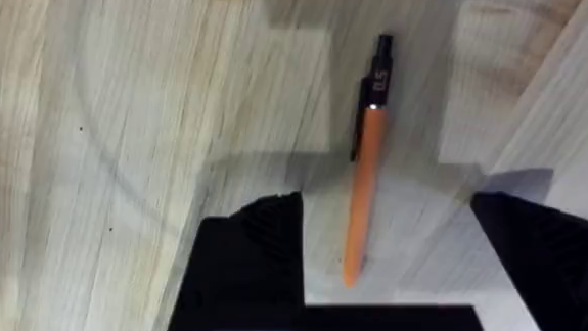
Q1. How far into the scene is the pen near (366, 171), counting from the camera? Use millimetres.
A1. 194

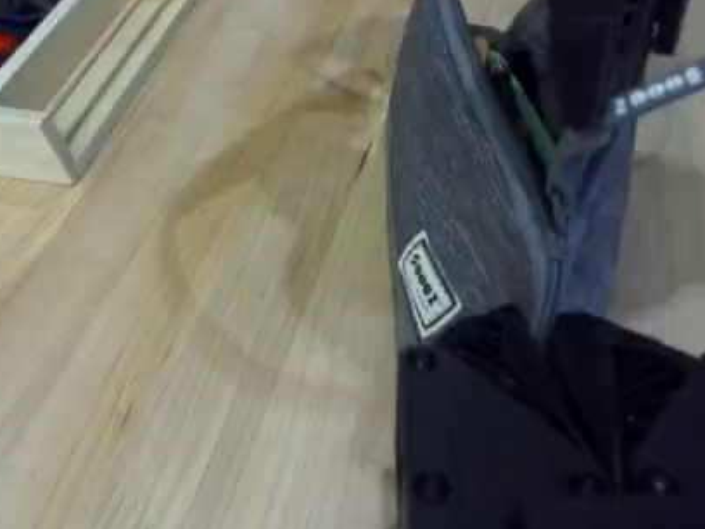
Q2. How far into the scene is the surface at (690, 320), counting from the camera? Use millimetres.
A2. 271

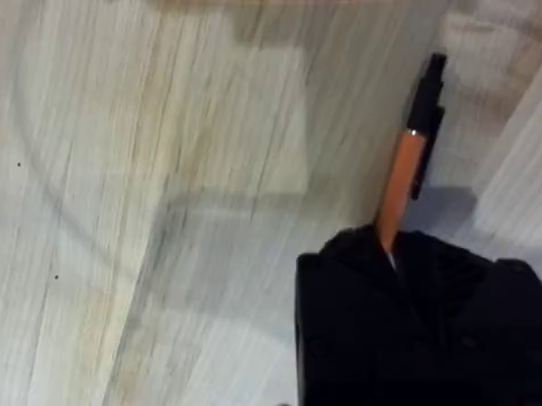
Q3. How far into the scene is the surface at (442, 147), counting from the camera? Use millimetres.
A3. 187

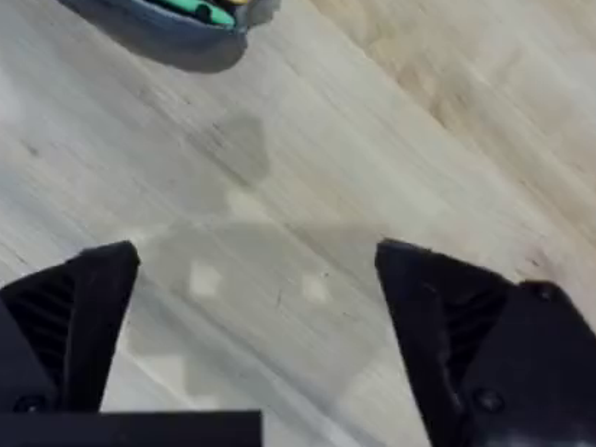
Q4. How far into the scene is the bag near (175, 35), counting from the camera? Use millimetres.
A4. 366

